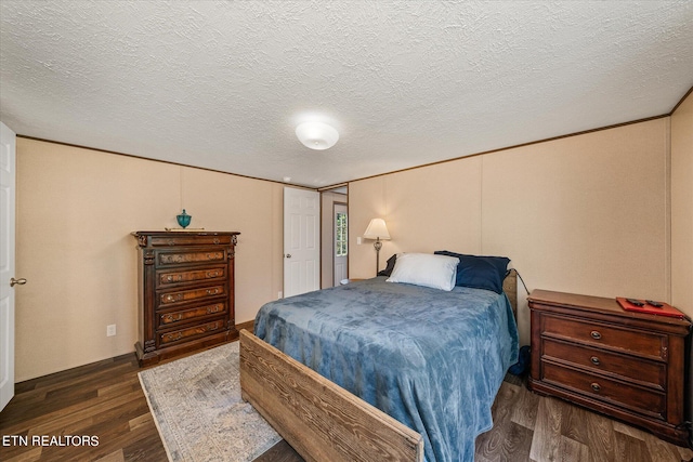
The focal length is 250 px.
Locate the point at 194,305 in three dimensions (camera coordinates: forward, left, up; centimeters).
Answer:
(283, 172, -84)

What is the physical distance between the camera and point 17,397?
204cm

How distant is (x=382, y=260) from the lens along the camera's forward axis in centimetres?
379

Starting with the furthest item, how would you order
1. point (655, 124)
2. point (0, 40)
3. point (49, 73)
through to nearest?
point (655, 124)
point (49, 73)
point (0, 40)

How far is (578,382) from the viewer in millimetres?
1872

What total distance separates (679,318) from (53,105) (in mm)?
4368

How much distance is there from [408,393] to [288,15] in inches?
66.0

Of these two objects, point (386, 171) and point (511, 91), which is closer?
point (511, 91)

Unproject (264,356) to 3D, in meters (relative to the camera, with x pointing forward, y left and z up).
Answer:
(1.66, 0.54, -0.83)

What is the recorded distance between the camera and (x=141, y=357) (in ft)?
8.14

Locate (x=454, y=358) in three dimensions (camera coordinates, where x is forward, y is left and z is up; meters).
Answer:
(1.29, -0.55, -0.66)

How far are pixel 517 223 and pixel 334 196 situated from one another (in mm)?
3370

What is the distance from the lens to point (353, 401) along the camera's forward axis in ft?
3.66

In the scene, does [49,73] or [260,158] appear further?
[260,158]

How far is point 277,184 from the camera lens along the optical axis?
4203 mm

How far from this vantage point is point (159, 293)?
2.59 m

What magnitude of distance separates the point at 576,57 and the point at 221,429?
3025 mm

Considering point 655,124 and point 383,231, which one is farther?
point 383,231

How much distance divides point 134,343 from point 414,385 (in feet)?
10.7

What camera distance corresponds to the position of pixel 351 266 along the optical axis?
13.9 feet

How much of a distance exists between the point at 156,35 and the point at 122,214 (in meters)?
2.44

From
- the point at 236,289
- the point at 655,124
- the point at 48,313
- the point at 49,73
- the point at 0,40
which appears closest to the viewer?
the point at 0,40

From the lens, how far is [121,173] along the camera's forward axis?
2781 mm
